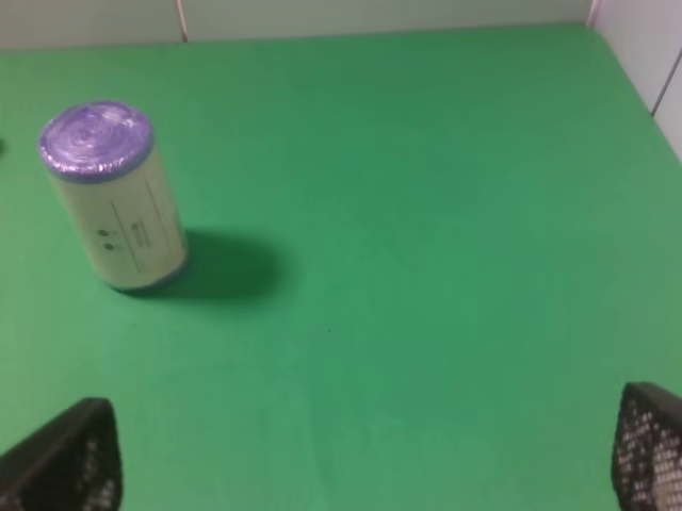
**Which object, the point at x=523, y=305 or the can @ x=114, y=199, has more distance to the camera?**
the point at x=523, y=305

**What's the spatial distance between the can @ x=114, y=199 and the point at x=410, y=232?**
approximately 21.3 centimeters

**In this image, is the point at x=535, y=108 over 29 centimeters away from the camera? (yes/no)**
yes

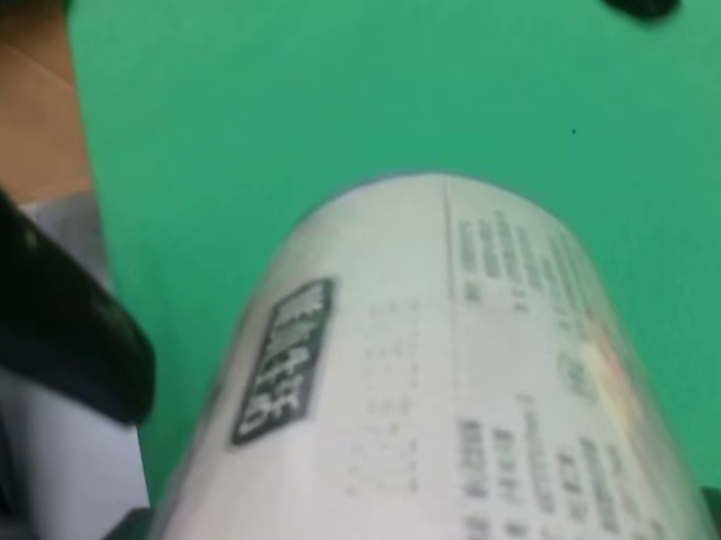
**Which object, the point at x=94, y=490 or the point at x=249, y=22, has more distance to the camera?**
the point at x=94, y=490

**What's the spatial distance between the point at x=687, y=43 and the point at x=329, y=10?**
approximately 13.9 centimeters

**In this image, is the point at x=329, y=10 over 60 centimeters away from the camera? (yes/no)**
no

